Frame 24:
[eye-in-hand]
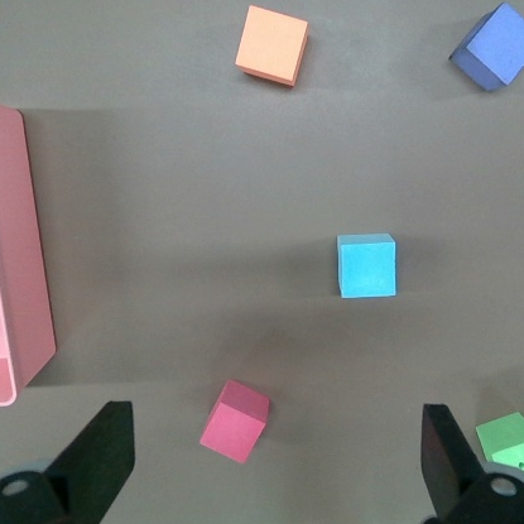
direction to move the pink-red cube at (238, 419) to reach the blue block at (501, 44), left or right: right
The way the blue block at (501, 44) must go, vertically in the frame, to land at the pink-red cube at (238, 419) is down.
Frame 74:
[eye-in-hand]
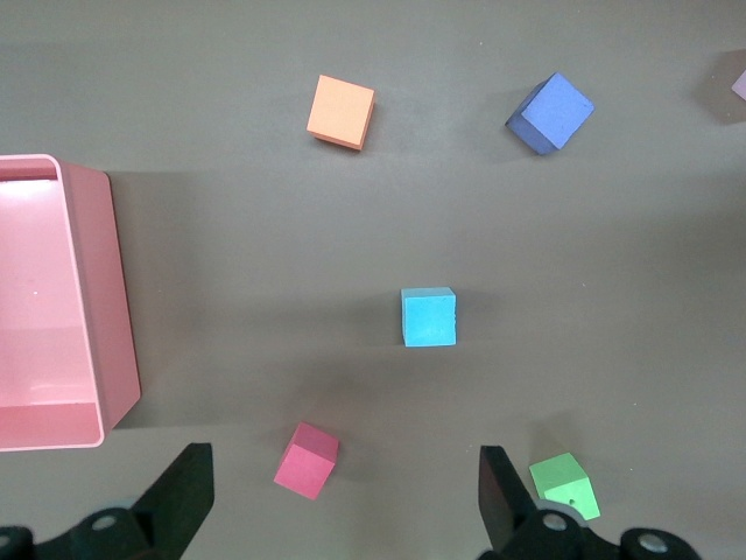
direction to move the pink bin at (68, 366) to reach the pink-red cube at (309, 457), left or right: right
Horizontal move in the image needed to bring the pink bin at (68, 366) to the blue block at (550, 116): right.
